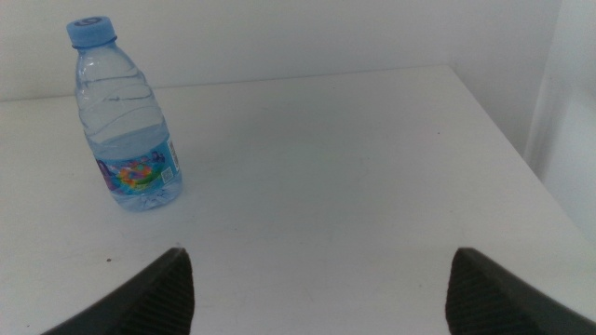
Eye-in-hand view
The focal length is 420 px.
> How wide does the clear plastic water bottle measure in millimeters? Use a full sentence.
The estimated width of the clear plastic water bottle is 58 millimetres.
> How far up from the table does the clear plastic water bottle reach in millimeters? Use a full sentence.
The clear plastic water bottle rises 161 millimetres from the table.
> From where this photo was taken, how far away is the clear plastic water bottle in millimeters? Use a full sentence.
The distance from the camera to the clear plastic water bottle is 339 millimetres.
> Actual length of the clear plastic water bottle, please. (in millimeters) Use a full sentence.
Based on the photo, the length of the clear plastic water bottle is estimated at 163 millimetres.
